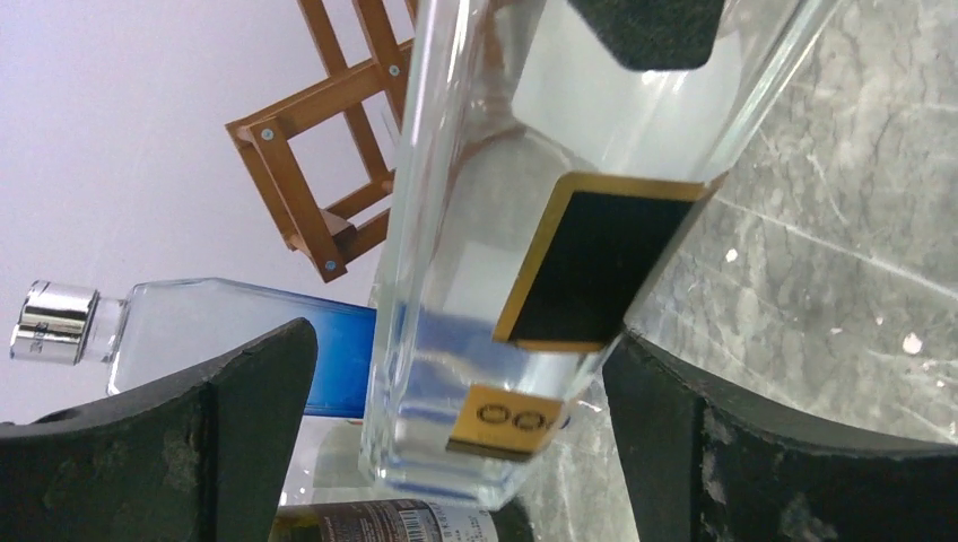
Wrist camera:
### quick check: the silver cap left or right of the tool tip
Relative to the gripper, the silver cap is on the left.

